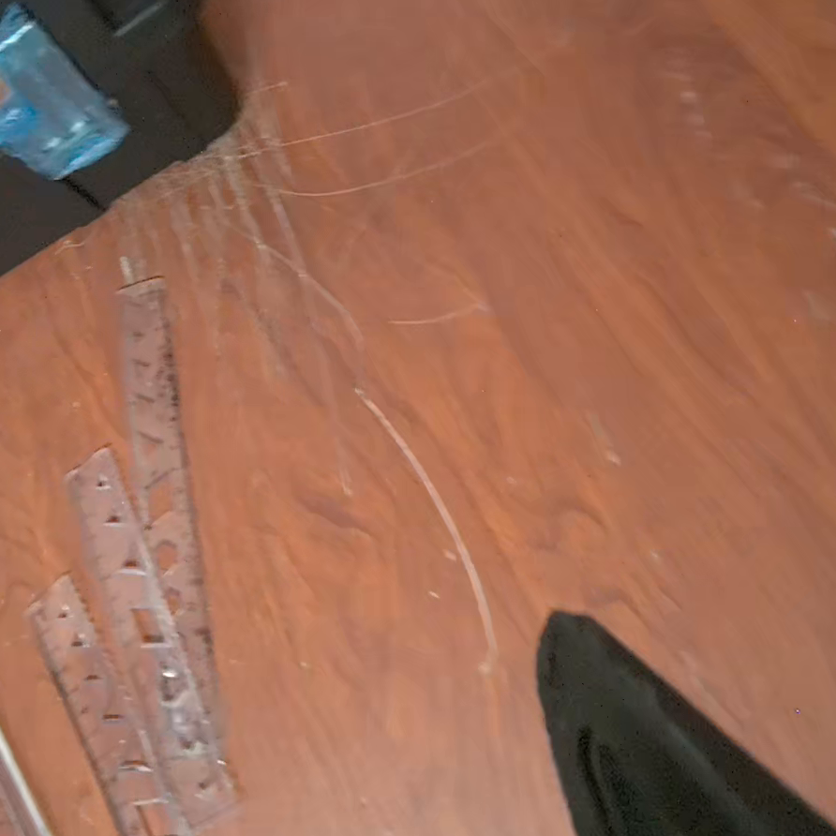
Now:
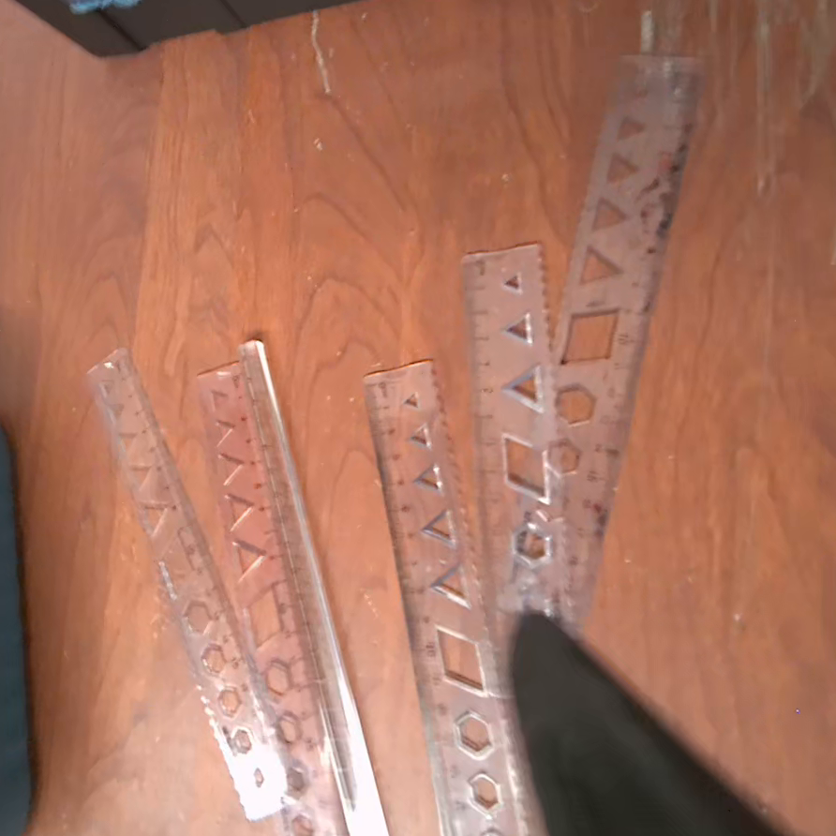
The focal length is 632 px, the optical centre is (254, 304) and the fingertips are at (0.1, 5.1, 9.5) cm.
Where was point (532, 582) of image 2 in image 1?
[181, 719]
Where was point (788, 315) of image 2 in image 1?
[258, 427]
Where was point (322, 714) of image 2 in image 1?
out of view
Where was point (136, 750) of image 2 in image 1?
out of view
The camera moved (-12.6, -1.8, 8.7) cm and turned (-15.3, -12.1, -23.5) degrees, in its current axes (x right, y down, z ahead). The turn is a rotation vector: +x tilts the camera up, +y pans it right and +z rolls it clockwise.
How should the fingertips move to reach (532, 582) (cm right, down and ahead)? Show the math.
Match in image 1: (181, 719)
Lens distortion: small
Corrected for the turn = (181, 719) rotated by (15.3, 12.1, 23.5) degrees = (206, 479)
Shift in x = 206 - 532 = -326 px
Pixels from centre = 206 - 254 = -48 px
Depth = (focal length * move right - pixels from centre * move ahead) / shift = (632 * (-12.6) - (-48) * 8.7) / (-326) = (-7963.2 - (-417.6)) / (-326) = -7545.6 / (-326) = 23.1 cm
Right of the camera ≈ 10.2 cm
Down from the camera ≈ 9.5 cm
Offset = (right, down, depth) - fingertips = (10.2, 9.5, 23.1) - (0.1, 5.1, 9.5) = (10.1, 4.4, 13.6) cm
Would closing now pinch that exact spot? no
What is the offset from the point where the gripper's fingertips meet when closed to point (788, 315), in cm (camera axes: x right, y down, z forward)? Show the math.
Match in image 1: (258, 427)
Lens distortion: small
Corrected for the turn = (258, 427) rotated by (15.3, 12.1, 23.5) degrees = (374, 280)
Shift in x = 374 - 788 = -414 px
Pixels from centre = 374 - 254 = 120 px
Depth = (focal length * move right - pixels from centre * move ahead) / shift = (632 * (-12.6) - 120 * 8.7) / (-414) = (-7963.2 - 1044) / (-414) = -9007.2 / (-414) = 21.8 cm
Right of the camera = (x - centre x) * depth / focal length = (788 - 254) * 21.8 / 632 = 18.4 cm
Down from the camera = (y - centre y) * depth / focal length = (315 - 304) * 21.8 / 632 = 0.4 cm
Offset = (right, down, depth) - fingertips = (18.4, 0.4, 21.8) - (0.1, 5.1, 9.5) = (18.3, -4.7, 12.3) cm
Would closing now pinch that exact spot? no
